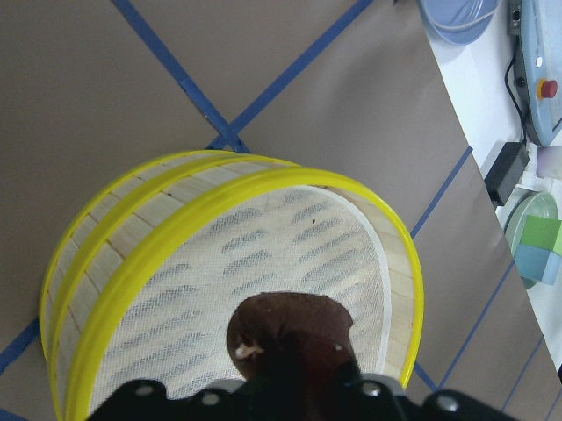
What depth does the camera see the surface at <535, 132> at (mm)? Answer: 746 millimeters
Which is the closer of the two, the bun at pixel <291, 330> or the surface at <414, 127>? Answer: the bun at pixel <291, 330>
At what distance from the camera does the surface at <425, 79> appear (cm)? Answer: 46.1 centimeters
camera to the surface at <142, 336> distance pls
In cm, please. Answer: 24.3 centimeters
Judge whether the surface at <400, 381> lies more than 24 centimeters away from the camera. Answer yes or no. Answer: yes
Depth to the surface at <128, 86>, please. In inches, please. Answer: 11.0 inches
